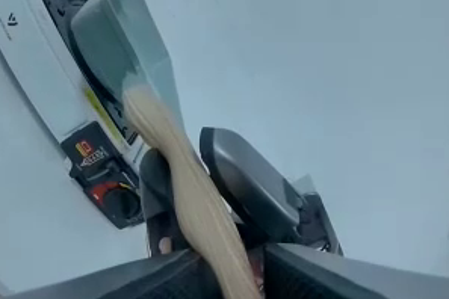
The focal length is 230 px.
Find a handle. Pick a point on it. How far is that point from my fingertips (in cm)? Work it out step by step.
Where the fingertips would meet: pixel (243, 242), depth ≈ 11.0 cm
Handle: pixel (207, 225), depth ≈ 10.2 cm
Ahead = object depth - fingertip depth = 10.2 - 11.0 = -0.8 cm
Right of the fingertips ≈ -1.7 cm
Down from the fingertips ≈ -1.2 cm
Distance = sqrt(ahead^2 + right^2 + down^2) = sqrt((-0.8)^2 + (-1.7)^2 + (-1.2)^2) = 2.2 cm
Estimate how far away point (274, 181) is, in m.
0.127
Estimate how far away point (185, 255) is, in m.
0.097
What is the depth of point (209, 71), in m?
0.693
